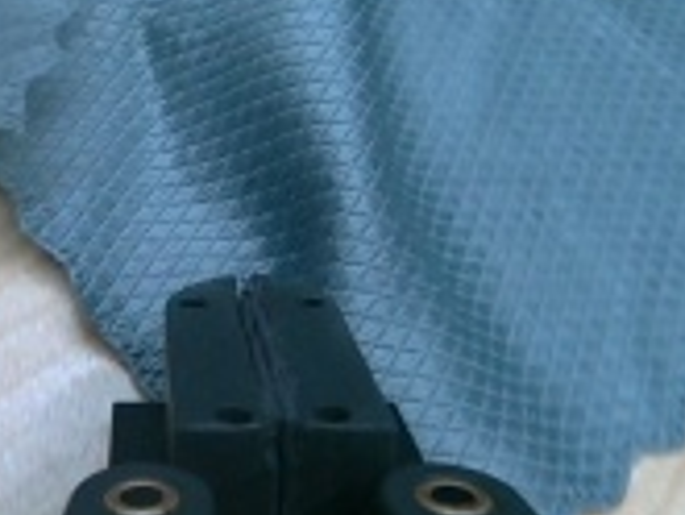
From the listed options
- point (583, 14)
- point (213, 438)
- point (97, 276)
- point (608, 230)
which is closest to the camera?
point (213, 438)

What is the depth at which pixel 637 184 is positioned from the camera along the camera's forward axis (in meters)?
0.147

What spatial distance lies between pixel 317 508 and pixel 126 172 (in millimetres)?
55

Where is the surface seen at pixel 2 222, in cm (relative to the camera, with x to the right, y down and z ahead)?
(-4.5, -0.5, 11.5)

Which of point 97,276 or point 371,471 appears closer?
point 371,471

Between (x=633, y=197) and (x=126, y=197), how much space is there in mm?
77

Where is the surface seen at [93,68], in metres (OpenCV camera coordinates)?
(-0.034, -0.026, 0.121)

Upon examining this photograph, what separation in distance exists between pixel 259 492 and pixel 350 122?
2.10 inches

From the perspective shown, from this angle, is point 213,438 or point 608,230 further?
point 608,230

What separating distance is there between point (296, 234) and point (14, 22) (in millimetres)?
46

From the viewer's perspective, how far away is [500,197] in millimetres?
140

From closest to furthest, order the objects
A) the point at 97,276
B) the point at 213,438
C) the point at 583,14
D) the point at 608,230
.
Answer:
the point at 213,438 → the point at 97,276 → the point at 608,230 → the point at 583,14

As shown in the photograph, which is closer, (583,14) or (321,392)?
(321,392)

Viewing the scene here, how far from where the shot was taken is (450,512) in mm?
70

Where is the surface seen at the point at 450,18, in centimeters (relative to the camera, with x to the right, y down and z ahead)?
(1.7, -4.0, 15.9)

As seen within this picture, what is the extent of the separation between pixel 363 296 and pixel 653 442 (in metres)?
0.045

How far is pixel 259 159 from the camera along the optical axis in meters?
0.114

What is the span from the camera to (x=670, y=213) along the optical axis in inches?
5.71

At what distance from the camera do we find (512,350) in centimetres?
12.6

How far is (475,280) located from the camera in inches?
5.00

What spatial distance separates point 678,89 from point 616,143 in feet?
0.054

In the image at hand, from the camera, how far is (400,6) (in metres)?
0.157

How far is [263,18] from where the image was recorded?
0.121m
